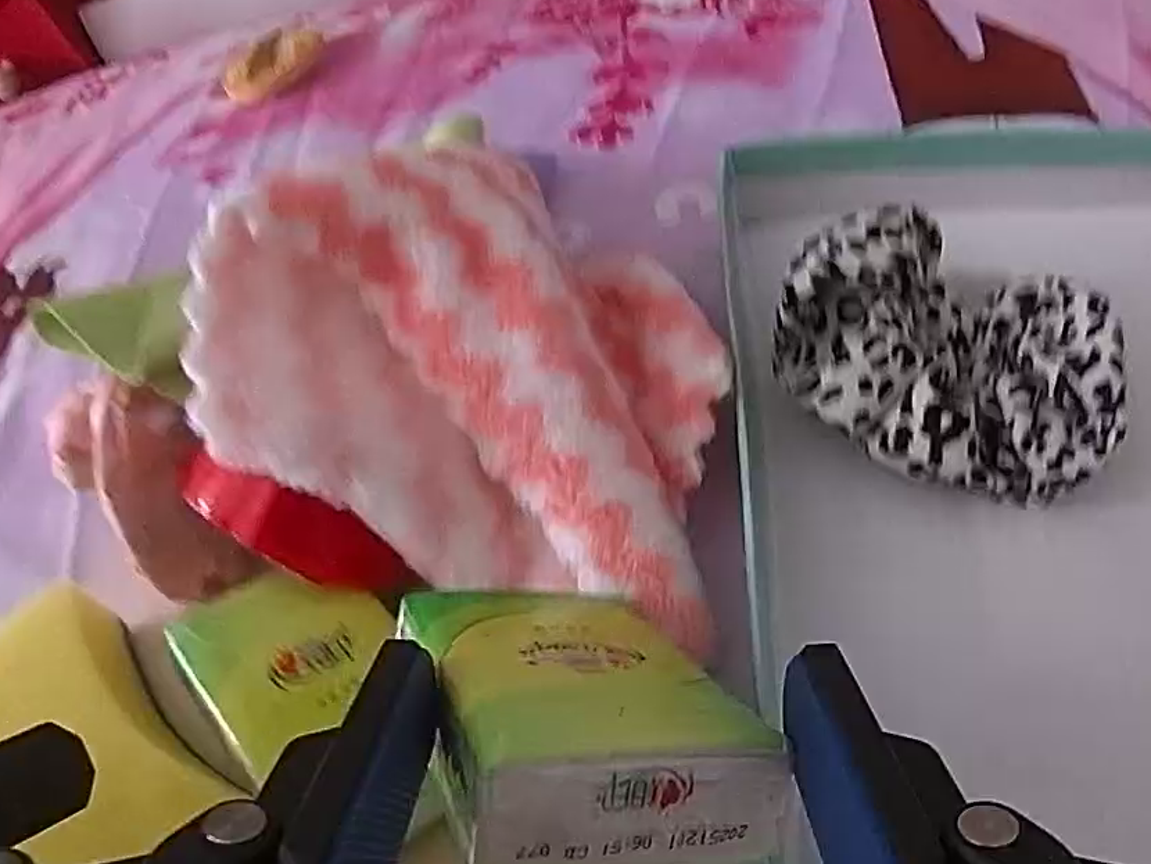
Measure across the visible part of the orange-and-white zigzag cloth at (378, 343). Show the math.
Physical size: about 11.5 cm
Edges: (186, 292), (711, 433)
Size in pixels = sqrt((711 - 186)^2 + (433 - 292)^2) = 544 px
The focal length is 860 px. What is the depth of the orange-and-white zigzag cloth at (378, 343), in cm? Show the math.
Distance from the camera = focal length * physical size / size in pixels = 860 * 11.5 / 544 = 18.2 cm
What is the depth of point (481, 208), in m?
0.18
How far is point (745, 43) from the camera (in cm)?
32.6
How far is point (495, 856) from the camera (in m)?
0.10
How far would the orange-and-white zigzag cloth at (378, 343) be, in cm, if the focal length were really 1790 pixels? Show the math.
Distance from the camera = focal length * physical size / size in pixels = 1790 * 11.5 / 544 = 37.8 cm
